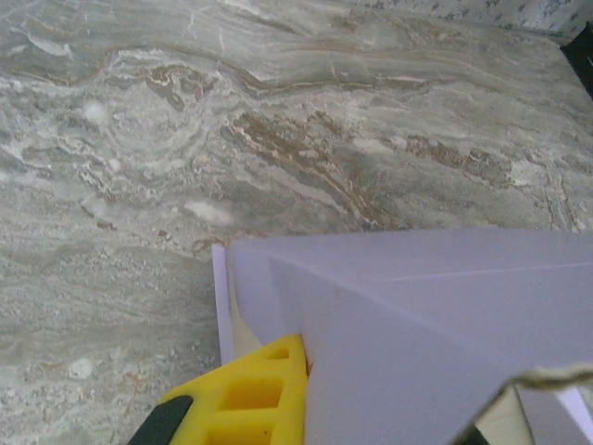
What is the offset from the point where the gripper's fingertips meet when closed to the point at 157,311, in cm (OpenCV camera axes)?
(-8.4, 1.6, 11.5)

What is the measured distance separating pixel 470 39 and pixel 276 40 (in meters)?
0.27

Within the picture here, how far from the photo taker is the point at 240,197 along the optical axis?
0.850 feet

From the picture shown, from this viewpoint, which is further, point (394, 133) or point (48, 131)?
point (394, 133)

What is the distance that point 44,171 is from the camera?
227 millimetres

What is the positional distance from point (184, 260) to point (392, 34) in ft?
1.16

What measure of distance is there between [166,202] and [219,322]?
8.9 centimetres

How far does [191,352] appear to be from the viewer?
0.20 metres

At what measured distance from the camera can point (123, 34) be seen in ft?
0.98

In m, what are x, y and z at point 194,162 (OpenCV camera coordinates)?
(-0.077, -0.043, 0.261)

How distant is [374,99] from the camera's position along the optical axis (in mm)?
352

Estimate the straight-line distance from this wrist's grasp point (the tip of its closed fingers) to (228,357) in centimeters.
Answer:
11.9

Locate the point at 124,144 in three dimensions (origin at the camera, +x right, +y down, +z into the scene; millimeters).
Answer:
(-123, -55, 252)

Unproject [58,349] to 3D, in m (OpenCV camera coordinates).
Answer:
(-0.126, 0.065, 0.186)

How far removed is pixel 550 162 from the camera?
0.39 meters

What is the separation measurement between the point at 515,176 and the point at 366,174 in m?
0.17

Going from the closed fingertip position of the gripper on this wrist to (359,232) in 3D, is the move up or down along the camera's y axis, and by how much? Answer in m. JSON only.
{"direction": "up", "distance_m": 0.028}

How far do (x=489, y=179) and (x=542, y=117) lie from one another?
0.16m

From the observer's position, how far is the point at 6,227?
0.673 feet

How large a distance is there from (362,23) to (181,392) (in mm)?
438

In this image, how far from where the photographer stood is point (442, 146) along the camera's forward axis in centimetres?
34.9

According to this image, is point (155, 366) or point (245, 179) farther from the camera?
point (245, 179)

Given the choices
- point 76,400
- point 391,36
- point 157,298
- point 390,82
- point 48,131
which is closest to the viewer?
point 76,400

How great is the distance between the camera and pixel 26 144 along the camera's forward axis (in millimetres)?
231

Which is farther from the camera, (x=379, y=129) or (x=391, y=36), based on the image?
(x=391, y=36)

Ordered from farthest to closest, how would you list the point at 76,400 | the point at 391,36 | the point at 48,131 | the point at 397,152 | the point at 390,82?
the point at 391,36
the point at 390,82
the point at 397,152
the point at 48,131
the point at 76,400

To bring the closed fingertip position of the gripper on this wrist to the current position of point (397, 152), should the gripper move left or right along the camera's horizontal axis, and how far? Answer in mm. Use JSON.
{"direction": "right", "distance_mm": 85}
